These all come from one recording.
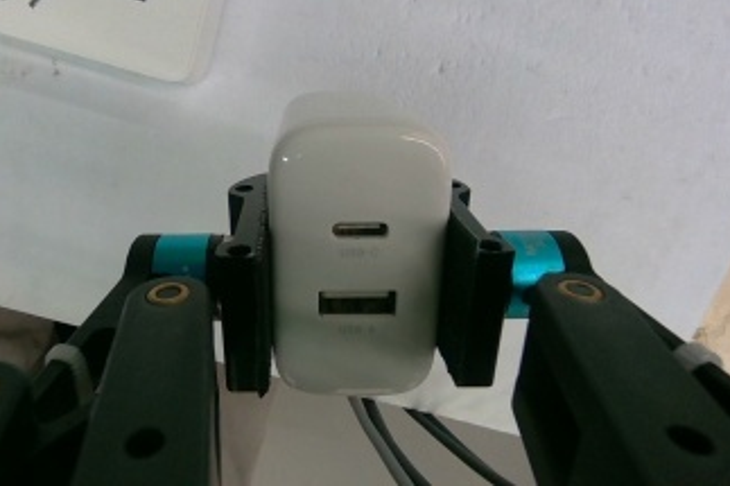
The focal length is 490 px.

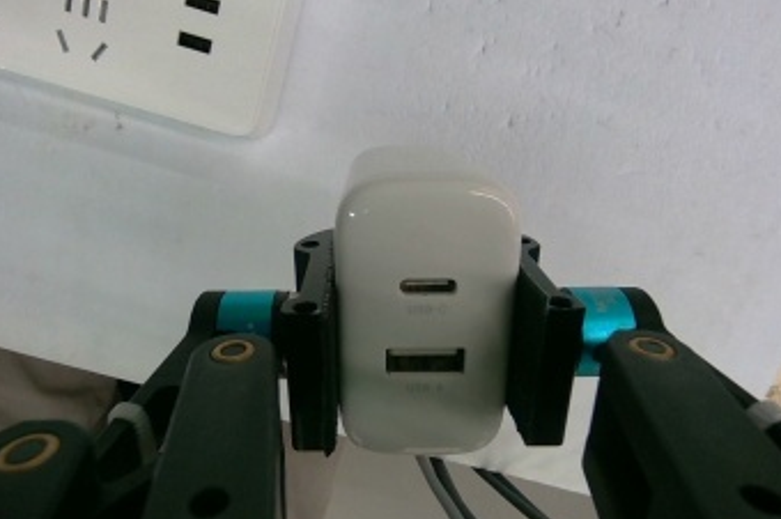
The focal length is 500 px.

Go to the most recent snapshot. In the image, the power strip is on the left.
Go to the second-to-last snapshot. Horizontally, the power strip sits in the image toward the left.
